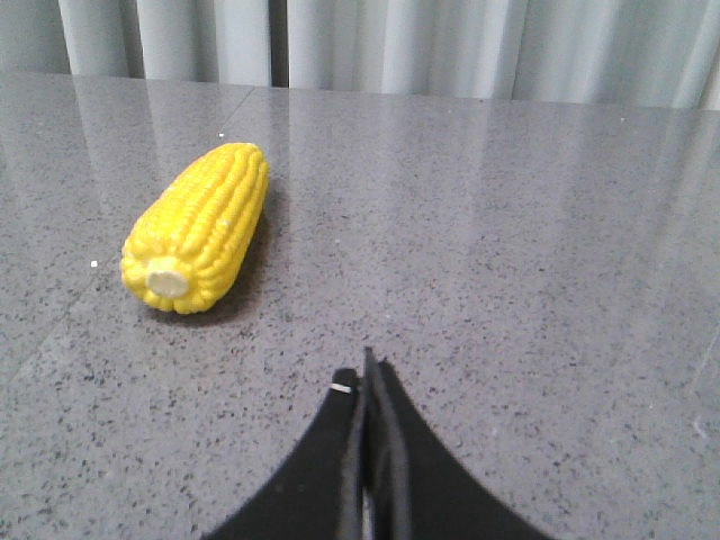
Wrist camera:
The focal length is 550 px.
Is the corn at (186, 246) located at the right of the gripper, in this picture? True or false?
False
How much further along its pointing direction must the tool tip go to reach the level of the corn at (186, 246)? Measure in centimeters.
Approx. 12.3 cm
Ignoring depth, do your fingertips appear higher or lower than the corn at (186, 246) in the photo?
Lower
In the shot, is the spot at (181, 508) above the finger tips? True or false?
False
